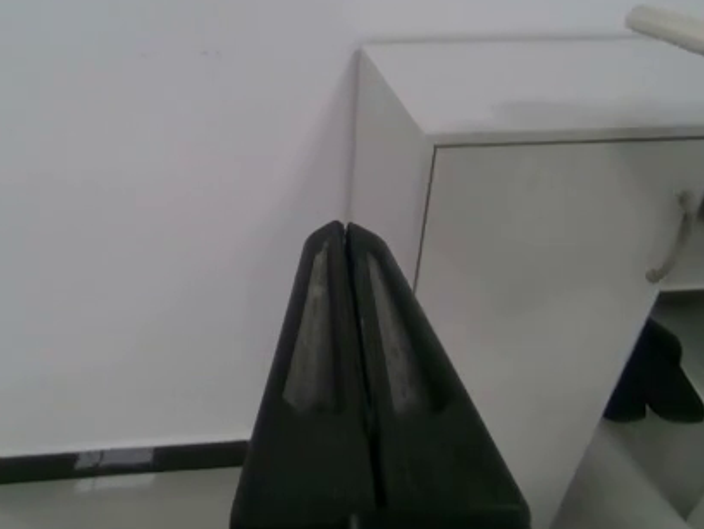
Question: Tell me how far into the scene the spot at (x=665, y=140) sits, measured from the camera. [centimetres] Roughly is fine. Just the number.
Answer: 41

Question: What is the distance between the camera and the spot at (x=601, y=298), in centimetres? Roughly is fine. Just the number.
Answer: 49

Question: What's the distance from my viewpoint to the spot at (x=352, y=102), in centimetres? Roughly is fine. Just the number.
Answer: 60

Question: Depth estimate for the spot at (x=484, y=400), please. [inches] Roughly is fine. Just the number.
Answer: 21

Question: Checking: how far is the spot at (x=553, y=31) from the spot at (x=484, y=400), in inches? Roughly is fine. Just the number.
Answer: 15

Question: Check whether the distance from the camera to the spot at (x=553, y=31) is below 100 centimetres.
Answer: Yes

